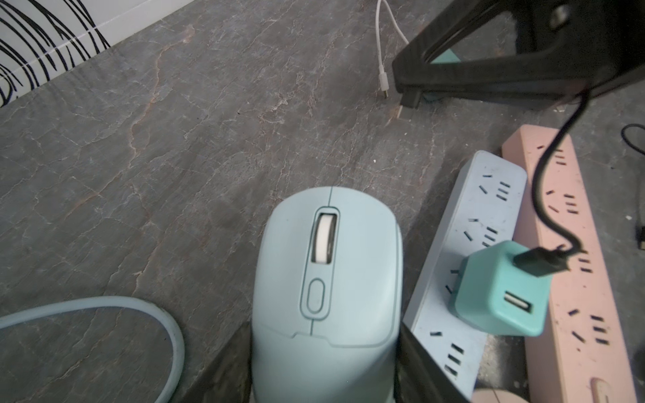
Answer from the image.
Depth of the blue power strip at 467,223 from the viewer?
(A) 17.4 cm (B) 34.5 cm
A
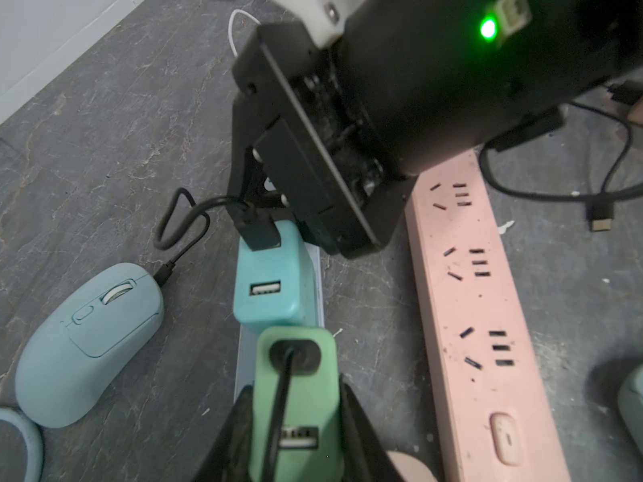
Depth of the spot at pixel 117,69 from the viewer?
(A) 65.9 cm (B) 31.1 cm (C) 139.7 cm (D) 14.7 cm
B
